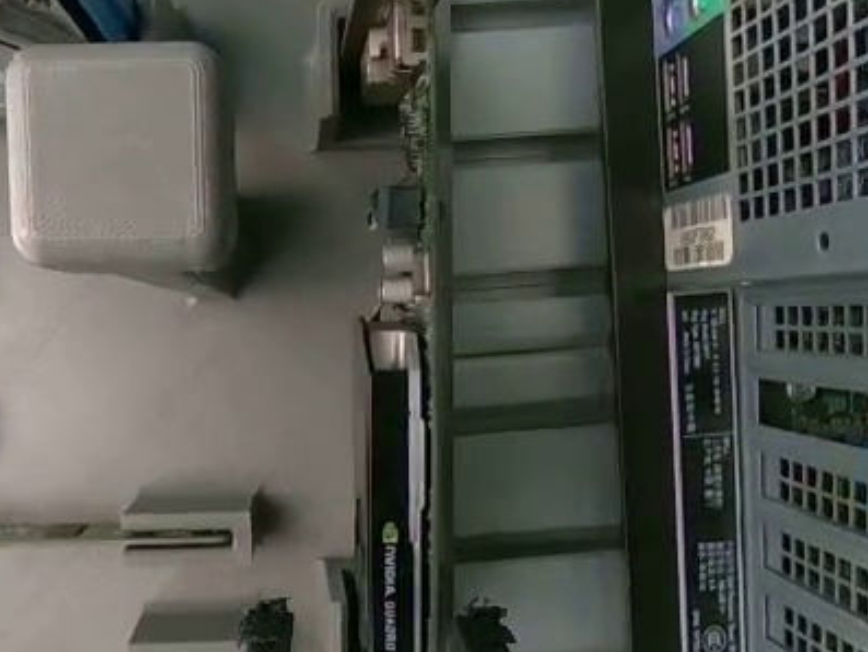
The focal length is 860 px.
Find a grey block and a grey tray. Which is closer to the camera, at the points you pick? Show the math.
Grey block: at (123, 160), depth ≈ 11.1 cm
Grey tray: at (66, 443), depth ≈ 25.4 cm
Compare the depths: 11.1 < 25.4
Closer: grey block
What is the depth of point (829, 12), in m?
0.161
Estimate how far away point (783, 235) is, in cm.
18.3
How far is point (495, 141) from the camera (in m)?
0.255
